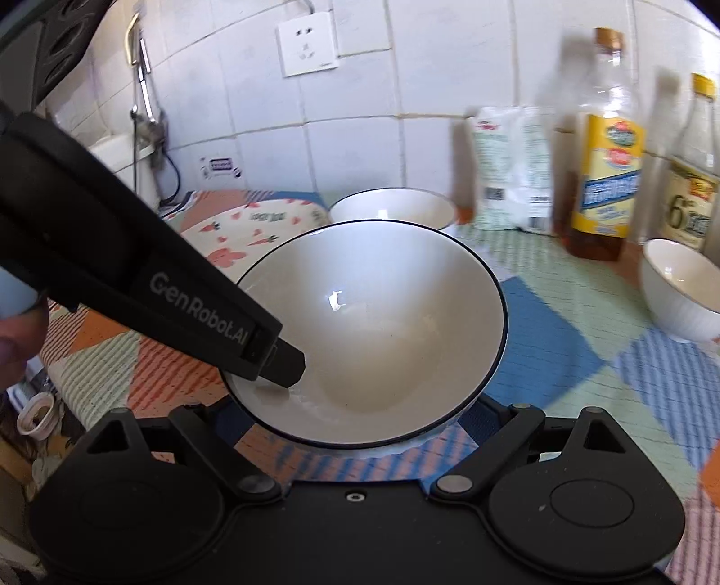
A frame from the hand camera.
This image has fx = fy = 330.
> i need the depth for the wall socket located at [308, 43]
(Unit: mm)
~349 millimeters
> What distance is there between the wall socket located at [308, 43] and the surface at [235, 45]? (Unit: mm)
~148 millimeters
> In this picture, how far from the camera is the surface at [454, 105]? (Unit: mm)
~343 millimeters
> I want to know how far the surface at [248, 94] is from the surface at [454, 105]. (Unit: mm)
~328 millimeters
> How far does the surface at [235, 45] lie from the point of view of this shot? (Unit: mm)
~387 millimeters
> Tell me how far into the scene the surface at [303, 41] sits, measured from the camera. (Unit: mm)
~349 millimeters
> Could you estimate how far the surface at [410, 390] is from the camera? (Unit: mm)
~135 millimeters
